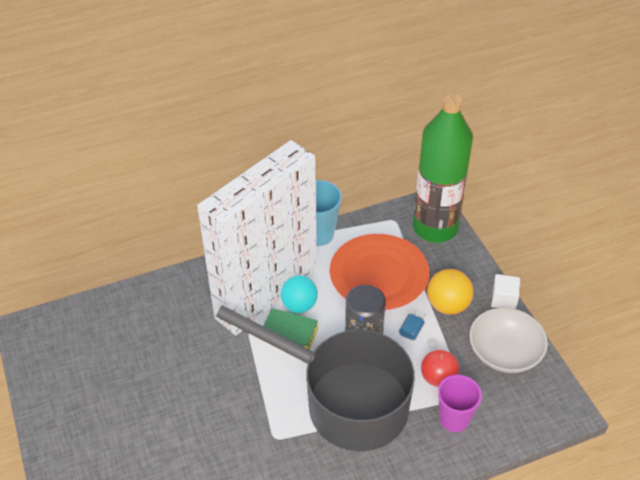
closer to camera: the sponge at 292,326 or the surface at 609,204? the sponge at 292,326
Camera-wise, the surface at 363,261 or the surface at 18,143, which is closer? the surface at 363,261
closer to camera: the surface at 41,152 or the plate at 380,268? the plate at 380,268
